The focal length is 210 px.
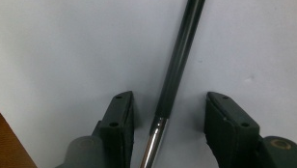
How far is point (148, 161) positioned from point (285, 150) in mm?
67

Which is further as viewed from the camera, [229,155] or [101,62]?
[101,62]

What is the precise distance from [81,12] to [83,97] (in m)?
0.041

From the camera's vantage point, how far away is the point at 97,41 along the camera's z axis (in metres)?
0.101

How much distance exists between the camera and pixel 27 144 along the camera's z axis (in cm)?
11.3

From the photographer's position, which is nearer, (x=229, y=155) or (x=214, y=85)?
(x=229, y=155)

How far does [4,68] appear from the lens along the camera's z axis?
0.345ft

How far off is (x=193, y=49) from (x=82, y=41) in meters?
0.053

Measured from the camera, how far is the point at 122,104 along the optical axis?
0.082m

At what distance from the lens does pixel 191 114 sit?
10.7 centimetres

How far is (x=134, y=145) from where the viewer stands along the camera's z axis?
11.2 cm

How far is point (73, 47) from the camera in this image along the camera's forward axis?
10.2 centimetres

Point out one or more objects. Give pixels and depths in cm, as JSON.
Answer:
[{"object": "loose brush", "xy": [174, 83], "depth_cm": 10.0}]

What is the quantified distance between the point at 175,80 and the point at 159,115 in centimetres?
1.9

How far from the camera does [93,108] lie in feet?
0.354

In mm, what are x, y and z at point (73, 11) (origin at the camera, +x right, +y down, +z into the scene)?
(-34, -33, 99)

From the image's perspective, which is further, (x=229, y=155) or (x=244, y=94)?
(x=244, y=94)

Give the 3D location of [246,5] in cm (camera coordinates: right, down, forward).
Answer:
(4.4, -3.6, 9.6)
